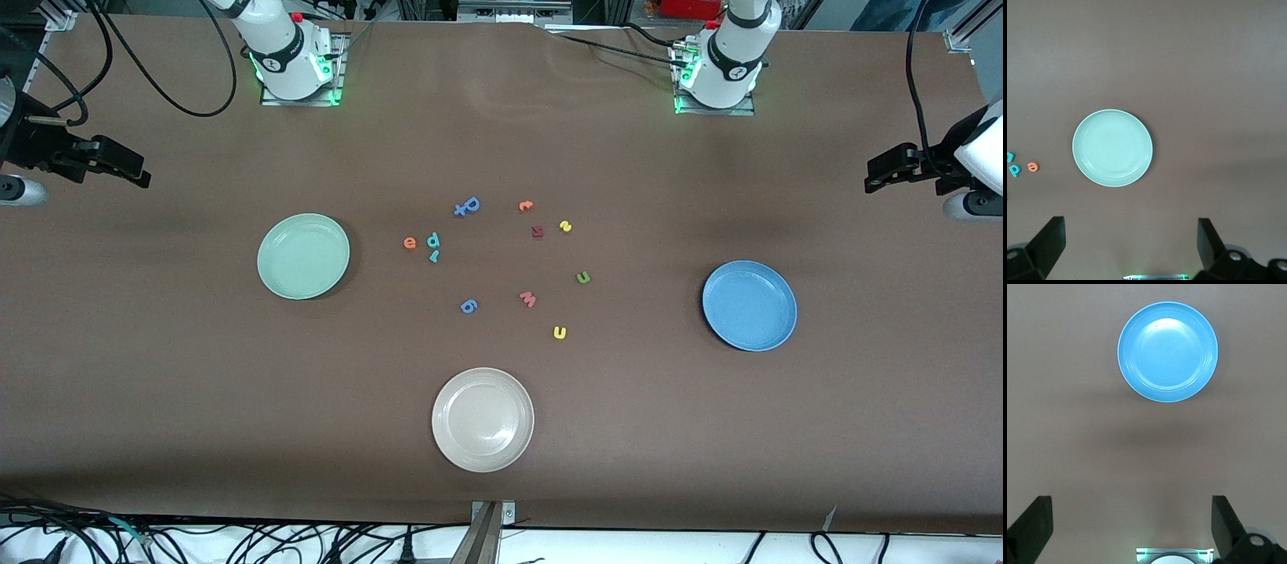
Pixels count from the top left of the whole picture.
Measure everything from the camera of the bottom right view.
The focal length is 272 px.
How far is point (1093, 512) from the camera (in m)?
0.66
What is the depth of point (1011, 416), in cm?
60.5
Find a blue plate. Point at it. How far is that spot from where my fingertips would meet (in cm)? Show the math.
Where the fingertips would meet: pixel (1132, 501), depth ≈ 16.4 cm
Blue plate: pixel (1168, 352), depth ≈ 55.0 cm
Ahead = object depth − fingertip depth = 55.0 − 16.4 = 38.6 cm
Right of the fingertips ≈ 4.8 cm
Down from the fingertips ≈ -15.7 cm
Straight-line distance = √(ahead² + right² + down²) = √(38.6² + 4.8² + (-15.7)²) = 41.9 cm
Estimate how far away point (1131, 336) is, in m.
0.54
